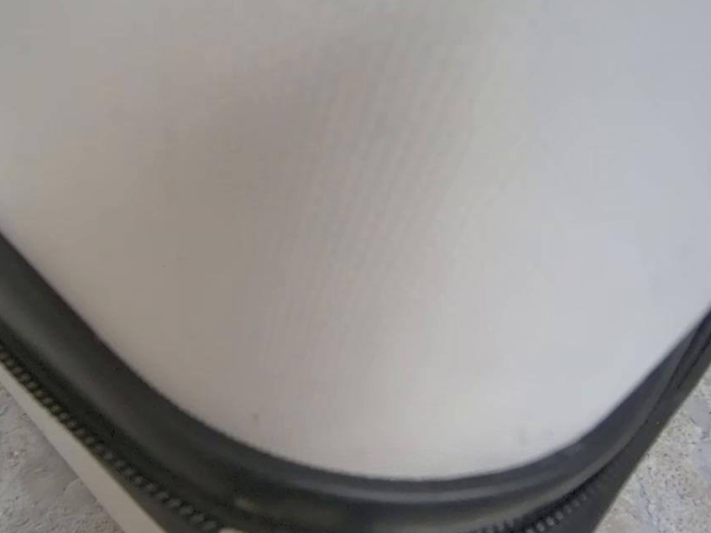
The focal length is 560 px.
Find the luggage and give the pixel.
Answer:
(351, 126)

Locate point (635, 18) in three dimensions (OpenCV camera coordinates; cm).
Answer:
(2.0, -1.7, 4.7)

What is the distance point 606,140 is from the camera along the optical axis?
0.05m

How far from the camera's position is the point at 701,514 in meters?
0.22

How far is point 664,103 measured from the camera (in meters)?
0.05

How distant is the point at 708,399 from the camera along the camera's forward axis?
262mm

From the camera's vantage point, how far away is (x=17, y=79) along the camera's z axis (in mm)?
58

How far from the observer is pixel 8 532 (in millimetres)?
153

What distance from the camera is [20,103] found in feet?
0.19

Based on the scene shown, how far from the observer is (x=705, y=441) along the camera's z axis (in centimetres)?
24.5

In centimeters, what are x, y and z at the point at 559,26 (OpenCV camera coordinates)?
(1.5, -1.6, 4.7)
